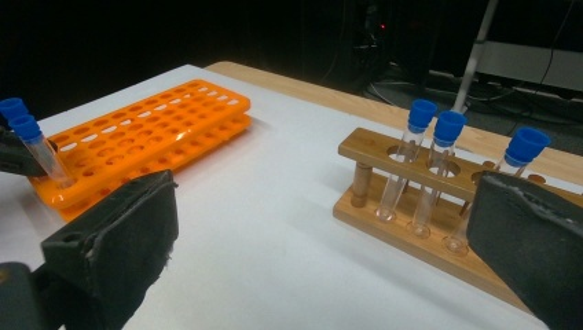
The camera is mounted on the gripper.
Of the orange rack located at (x=150, y=136) and the blue cap located at (x=453, y=120), which lies nearer to the camera?
[a] the orange rack
[b] the blue cap
b

Before I do anything, I need to know how wide the blue cap located at (x=453, y=120) is.
0.013 meters

Please tell me how long the blue cap located at (x=453, y=120) is.
[a] 0.012 meters
[b] 0.022 meters
b

What's the z-distance of the blue-capped test tube located at (x=424, y=107) from the camera?
[a] 0.200 meters
[b] 0.312 meters
a

